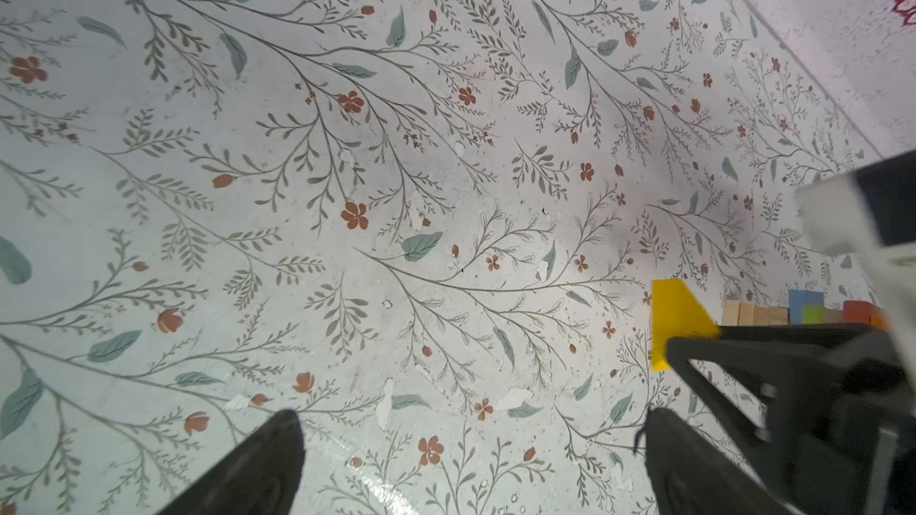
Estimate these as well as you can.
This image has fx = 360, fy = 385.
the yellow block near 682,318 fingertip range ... 7.5 in
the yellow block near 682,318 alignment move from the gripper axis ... right 5.3 in, down 2.6 in
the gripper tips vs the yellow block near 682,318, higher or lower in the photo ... lower
